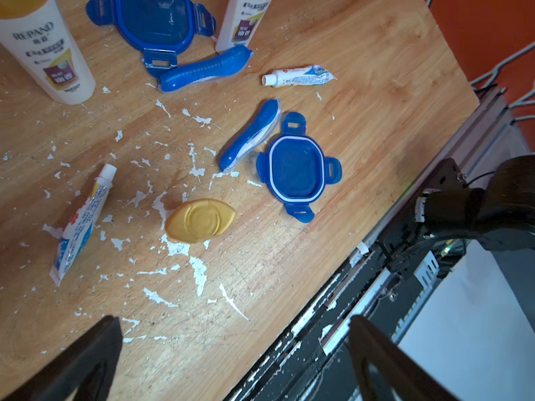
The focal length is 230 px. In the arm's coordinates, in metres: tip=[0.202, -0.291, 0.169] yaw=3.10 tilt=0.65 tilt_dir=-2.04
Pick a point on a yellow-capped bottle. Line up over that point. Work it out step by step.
Yellow-capped bottle: at (27, 24)
Spot straight below the gripper: (189, 266)
Error right in the image ≈ -0.108 m
Error up in the image ≈ 0.148 m
Image right, in the arm's axes = (cos(yaw), sin(yaw)) = (cos(3.10), sin(3.10)) = (-0.999, 0.042)
Image up, in the arm's axes = (-sin(yaw), cos(yaw)) = (-0.042, -0.999)
Move = error right · image right + error up · image up = -0.108 · (-0.999, 0.042) + 0.148 · (-0.042, -0.999) = (0.102, -0.152) m
Goal = tip + move = (0.202, -0.291) + (0.102, -0.152) = (0.304, -0.443) m
Distance to move = √(0.102² + (-0.152)²) = 0.183 m
Already lined up (within 0.02 m)? 0.183 ≥ 0.02, so no
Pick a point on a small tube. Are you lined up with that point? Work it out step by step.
Small tube: at (77, 232)
Spot straight below the gripper: (189, 266)
Error right in the image ≈ -0.098 m
Error up in the image ≈ 0.034 m
Image right, in the arm's axes = (cos(yaw), sin(yaw)) = (cos(3.10), sin(3.10)) = (-0.999, 0.042)
Image up, in the arm's axes = (-sin(yaw), cos(yaw)) = (-0.042, -0.999)
Move = error right · image right + error up · image up = -0.098 · (-0.999, 0.042) + 0.034 · (-0.042, -0.999) = (0.096, -0.038) m
Goal = tip + move = (0.202, -0.291) + (0.096, -0.038) = (0.298, -0.329) m
Distance to move = √(0.096² + (-0.038)²) = 0.103 m
Lined up (within 0.02 m)? 0.103 ≥ 0.02, so no
